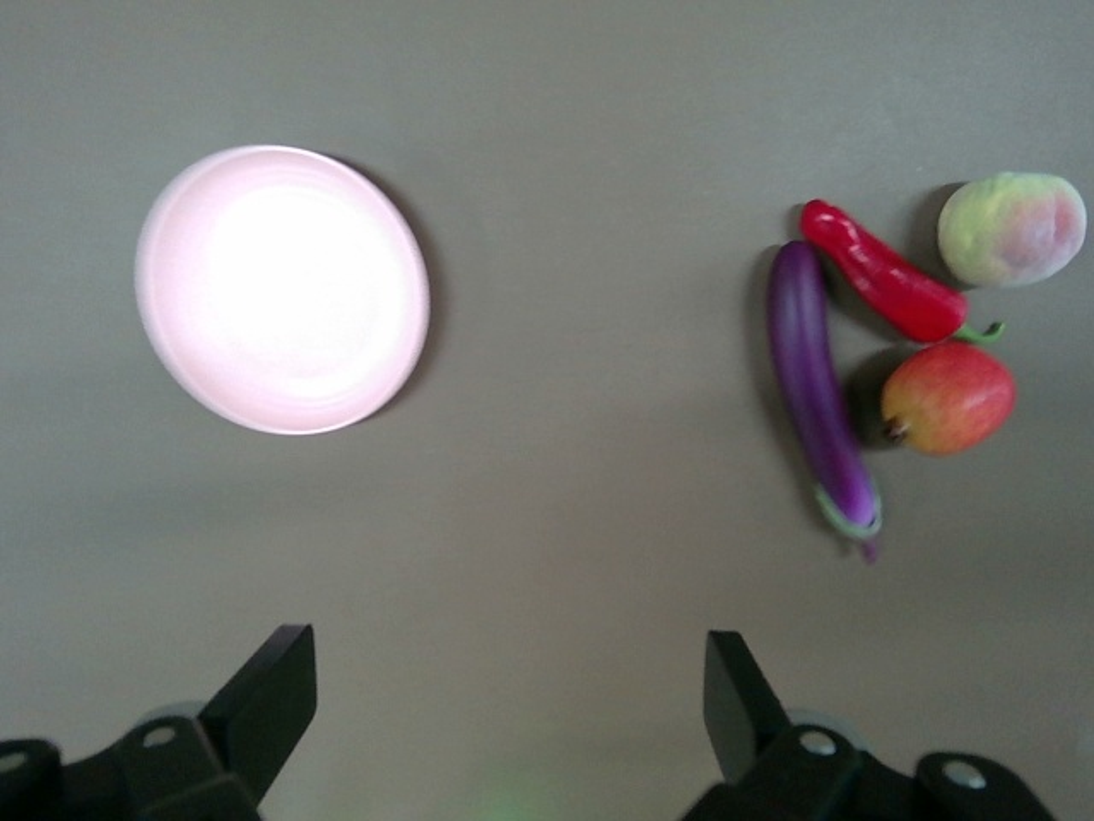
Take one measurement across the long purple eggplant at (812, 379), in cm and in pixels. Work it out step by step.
Real span ≈ 22.5 cm
Endpoints: (780, 250), (853, 540)
Span in the image = √((853 - 780)² + (540 - 250)²) = 299 px
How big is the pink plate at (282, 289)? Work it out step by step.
Real span ≈ 20.4 cm
Endpoints: (137, 289), (428, 289)
Span in the image = 428 - 137 = 291 px
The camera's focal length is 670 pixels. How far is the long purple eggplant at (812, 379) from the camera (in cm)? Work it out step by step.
Depth = focal length × real span / span in the image = 670 × 22.5 / 299 = 50.4 cm
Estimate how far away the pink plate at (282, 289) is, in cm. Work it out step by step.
Depth = focal length × real span / span in the image = 670 × 20.4 / 291 = 47.0 cm
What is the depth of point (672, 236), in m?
0.470
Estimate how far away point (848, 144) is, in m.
0.454
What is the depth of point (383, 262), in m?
0.463
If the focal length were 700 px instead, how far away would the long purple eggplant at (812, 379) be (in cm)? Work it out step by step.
Depth = focal length × real span / span in the image = 700 × 22.5 / 299 = 52.7 cm
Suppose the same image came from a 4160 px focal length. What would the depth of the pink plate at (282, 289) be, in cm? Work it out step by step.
Depth = focal length × real span / span in the image = 4160 × 20.4 / 291 = 291.6 cm
